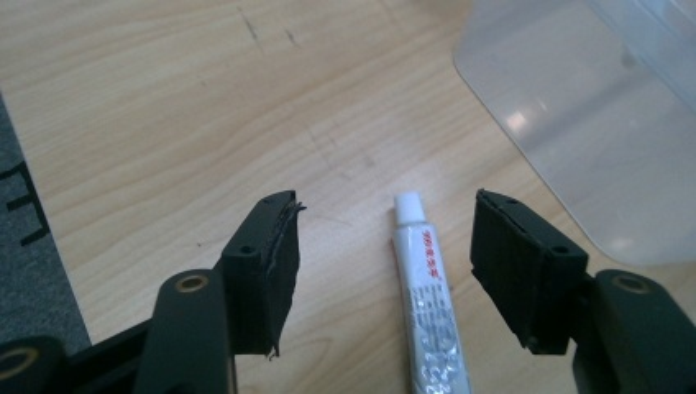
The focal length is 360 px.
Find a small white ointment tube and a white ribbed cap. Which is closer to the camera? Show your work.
Small white ointment tube: at (439, 366), depth ~ 15.3 cm
White ribbed cap: at (407, 201), depth ~ 18.0 cm
Comparison: 15.3 < 18.0
Closer: small white ointment tube
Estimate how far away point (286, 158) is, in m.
0.20
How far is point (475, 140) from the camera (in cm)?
20.8
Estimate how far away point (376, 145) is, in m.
0.20
